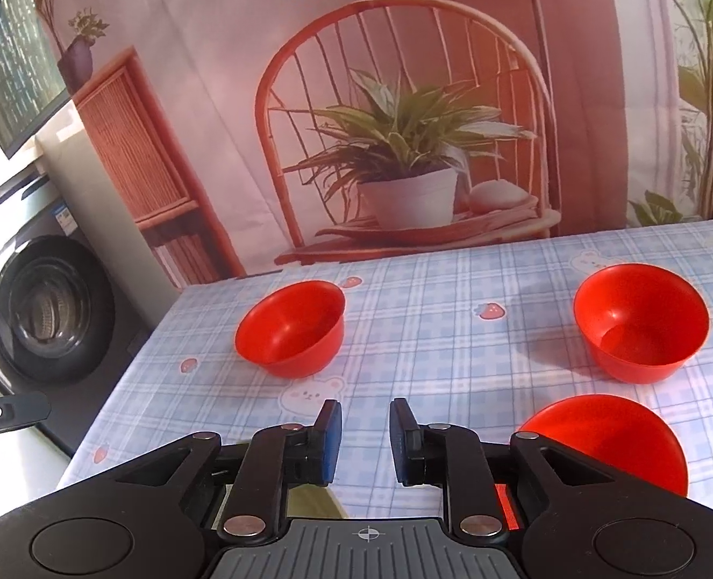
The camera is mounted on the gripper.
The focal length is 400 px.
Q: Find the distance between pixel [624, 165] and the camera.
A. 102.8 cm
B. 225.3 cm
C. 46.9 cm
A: C
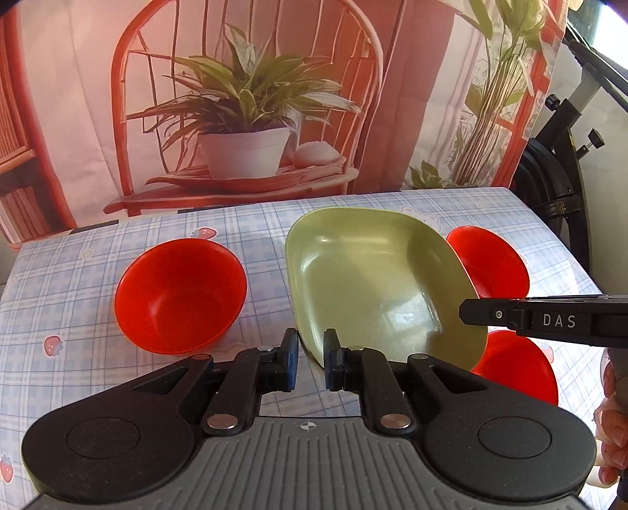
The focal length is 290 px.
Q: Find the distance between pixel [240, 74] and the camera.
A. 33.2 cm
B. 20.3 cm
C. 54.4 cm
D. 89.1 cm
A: A
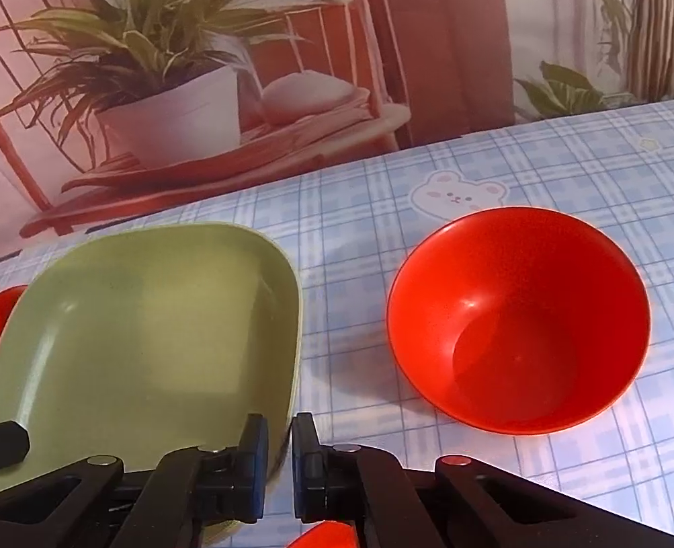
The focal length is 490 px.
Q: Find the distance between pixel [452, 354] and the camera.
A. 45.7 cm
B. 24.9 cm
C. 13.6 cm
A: B
